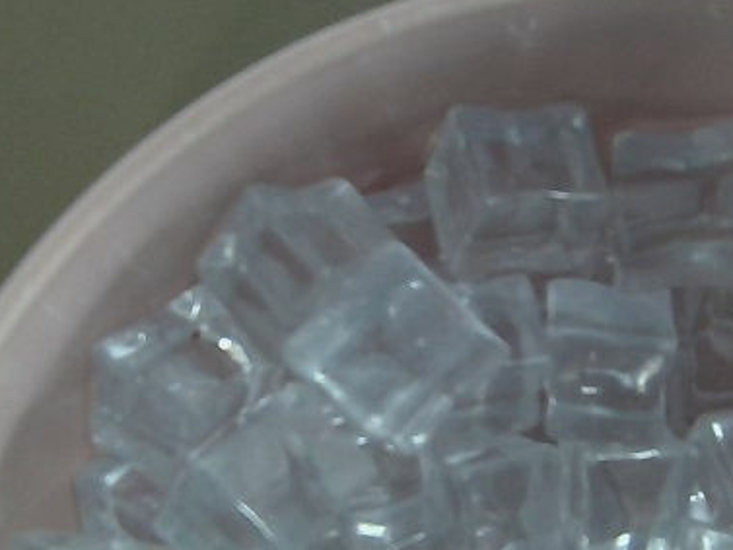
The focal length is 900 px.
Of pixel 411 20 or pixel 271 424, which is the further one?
pixel 271 424

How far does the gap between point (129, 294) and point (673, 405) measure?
0.096 m

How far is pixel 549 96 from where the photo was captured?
144mm

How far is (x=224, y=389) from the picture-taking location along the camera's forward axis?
14.2 centimetres

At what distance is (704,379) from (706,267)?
0.069ft

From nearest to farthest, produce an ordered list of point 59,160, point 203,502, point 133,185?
point 133,185, point 203,502, point 59,160

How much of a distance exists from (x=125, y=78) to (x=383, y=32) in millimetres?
111

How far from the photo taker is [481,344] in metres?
0.151

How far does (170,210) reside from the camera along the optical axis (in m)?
0.128

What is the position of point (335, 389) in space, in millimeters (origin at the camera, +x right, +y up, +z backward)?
(-5, -19, -145)

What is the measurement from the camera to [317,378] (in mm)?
144

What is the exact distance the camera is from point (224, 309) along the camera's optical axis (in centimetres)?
14.0

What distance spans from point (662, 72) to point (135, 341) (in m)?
0.091

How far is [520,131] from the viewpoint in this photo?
147 mm

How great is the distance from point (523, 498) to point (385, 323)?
4.1 centimetres

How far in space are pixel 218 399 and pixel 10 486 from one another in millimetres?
32

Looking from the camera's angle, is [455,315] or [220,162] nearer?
[220,162]

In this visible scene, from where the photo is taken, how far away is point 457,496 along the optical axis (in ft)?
0.500

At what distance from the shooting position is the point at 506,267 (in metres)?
0.151

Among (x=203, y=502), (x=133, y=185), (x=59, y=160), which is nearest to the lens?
(x=133, y=185)

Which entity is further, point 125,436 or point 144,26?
point 144,26

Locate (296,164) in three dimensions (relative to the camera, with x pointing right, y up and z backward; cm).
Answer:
(-1.1, 1.7, -13.9)

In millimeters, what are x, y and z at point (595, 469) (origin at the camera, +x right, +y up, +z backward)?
(41, -34, -155)
